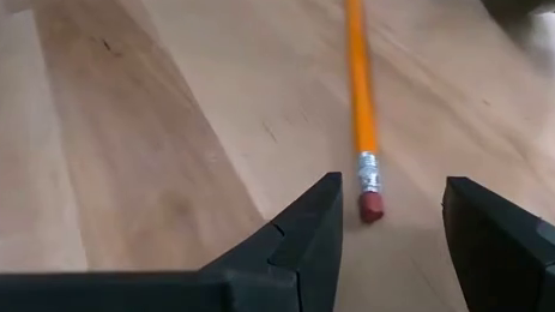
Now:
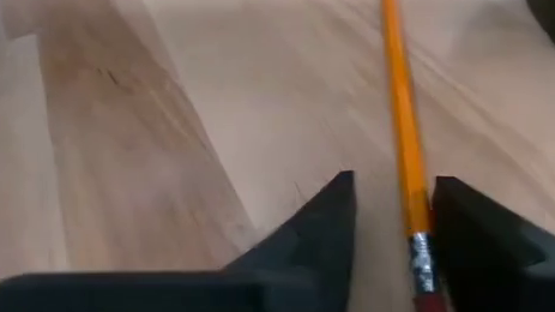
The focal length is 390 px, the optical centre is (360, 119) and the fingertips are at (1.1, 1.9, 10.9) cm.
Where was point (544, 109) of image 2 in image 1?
[481, 71]
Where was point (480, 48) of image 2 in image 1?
[431, 23]
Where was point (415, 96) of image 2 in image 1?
[370, 60]
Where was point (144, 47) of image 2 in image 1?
[132, 19]
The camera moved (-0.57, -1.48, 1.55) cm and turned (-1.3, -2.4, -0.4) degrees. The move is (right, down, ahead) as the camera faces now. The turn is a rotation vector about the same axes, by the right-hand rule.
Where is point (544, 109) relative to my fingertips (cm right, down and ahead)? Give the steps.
Same point in image 1: (481, 71)
Lens distortion: small
With the camera's turn undone = (481, 71) rotated by (1.3, 2.4, 0.4) degrees = (500, 62)
Parallax in y = 62 - 109 = -47 px
Pixels from centre = 62 - 119 = -57 px
Depth = (focal length × move down - pixels from centre × move ahead) / parallax = (390 × (-1.48) - (-57) × 1.55) / (-47) = (-577.2 - (-88.35)) / (-47) = -488.85 / (-47) = 10.4 cm
Right of the camera = (x - centre x) × depth / focal length = (544 - 360) × 10.4 / 390 = 4.9 cm
Down from the camera = (y - centre y) × depth / focal length = (109 - 119) × 10.4 / 390 = -0.3 cm
Offset = (right, down, depth) - fingertips = (4.9, -0.3, 10.4) - (1.1, 1.9, 10.9) = (3.8, -2.2, -0.5) cm
Between the fingers? no
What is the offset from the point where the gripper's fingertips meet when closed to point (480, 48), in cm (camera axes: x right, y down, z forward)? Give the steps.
Same point in image 1: (431, 23)
Lens distortion: small
With the camera's turn undone = (431, 23) rotated by (1.3, 2.4, 0.4) degrees = (449, 13)
Parallax in y = 13 - 48 = -35 px
Pixels from centre = 13 - 119 = -106 px
Depth = (focal length × move down - pixels from centre × move ahead) / parallax = (390 × (-1.48) - (-106) × 1.55) / (-35) = (-577.2 - (-164.3)) / (-35) = -412.9 / (-35) = 11.8 cm
Right of the camera = (x - centre x) × depth / focal length = (480 - 360) × 11.8 / 390 = 3.6 cm
Down from the camera = (y - centre y) × depth / focal length = (48 - 119) × 11.8 / 390 = -2.1 cm
Offset = (right, down, depth) - fingertips = (3.6, -2.1, 11.8) - (1.1, 1.9, 10.9) = (2.5, -4.0, 0.9) cm
Between the fingers? no
